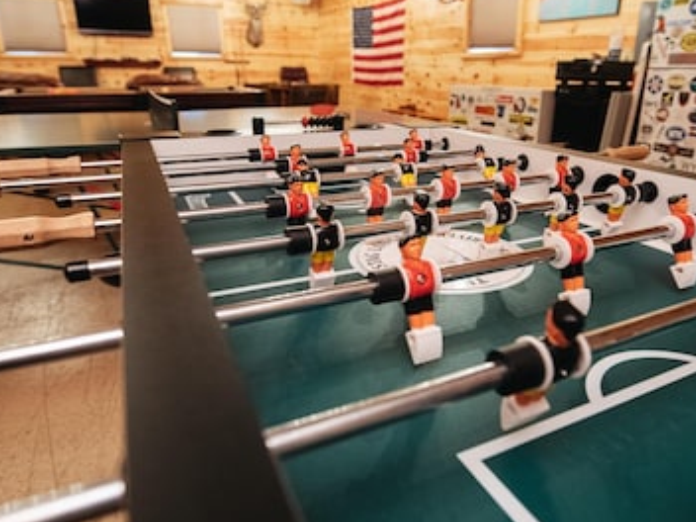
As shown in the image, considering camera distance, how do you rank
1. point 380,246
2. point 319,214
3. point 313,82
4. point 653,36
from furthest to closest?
point 313,82 → point 653,36 → point 380,246 → point 319,214

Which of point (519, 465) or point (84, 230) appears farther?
point (84, 230)

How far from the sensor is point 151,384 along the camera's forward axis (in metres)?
0.43

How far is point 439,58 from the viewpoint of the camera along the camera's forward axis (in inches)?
240

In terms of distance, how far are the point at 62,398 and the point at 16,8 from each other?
8879mm

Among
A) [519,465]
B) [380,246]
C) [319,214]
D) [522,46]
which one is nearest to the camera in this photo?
[519,465]

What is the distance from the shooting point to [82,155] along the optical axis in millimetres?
2498

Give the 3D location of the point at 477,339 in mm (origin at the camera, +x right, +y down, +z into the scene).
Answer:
(214, 126, 794)

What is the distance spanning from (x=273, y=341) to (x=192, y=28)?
994cm

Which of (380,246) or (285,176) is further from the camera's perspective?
(285,176)

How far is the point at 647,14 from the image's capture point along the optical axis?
11.4ft

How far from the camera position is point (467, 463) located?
54 cm

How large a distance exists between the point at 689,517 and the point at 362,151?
177cm

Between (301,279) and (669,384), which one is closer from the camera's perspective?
(669,384)

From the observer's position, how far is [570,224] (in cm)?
92

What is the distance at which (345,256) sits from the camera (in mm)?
1175

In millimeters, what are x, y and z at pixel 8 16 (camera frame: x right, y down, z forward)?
(-5333, -3904, 8534)

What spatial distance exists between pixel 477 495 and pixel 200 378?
11.8 inches

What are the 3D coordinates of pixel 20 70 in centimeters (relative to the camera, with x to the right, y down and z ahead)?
(-530, -314, 878)

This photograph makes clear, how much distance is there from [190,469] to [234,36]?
34.1 feet

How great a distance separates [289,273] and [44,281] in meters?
2.74

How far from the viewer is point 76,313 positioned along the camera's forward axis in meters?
2.86

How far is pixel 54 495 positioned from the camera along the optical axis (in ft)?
1.17
